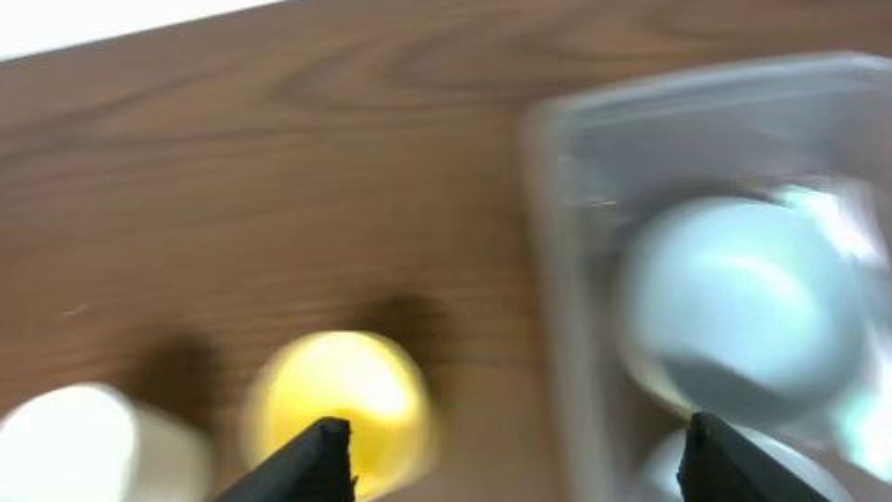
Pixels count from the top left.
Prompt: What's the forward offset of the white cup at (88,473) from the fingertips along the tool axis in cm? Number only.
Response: 12.8

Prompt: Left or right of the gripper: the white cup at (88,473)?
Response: left

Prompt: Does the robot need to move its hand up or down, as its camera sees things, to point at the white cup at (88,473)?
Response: down

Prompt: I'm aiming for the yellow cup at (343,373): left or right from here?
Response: left

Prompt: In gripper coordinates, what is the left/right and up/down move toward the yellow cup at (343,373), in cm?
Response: 8.0 left; 11.9 down

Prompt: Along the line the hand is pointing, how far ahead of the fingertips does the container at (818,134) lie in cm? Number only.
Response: 24.3

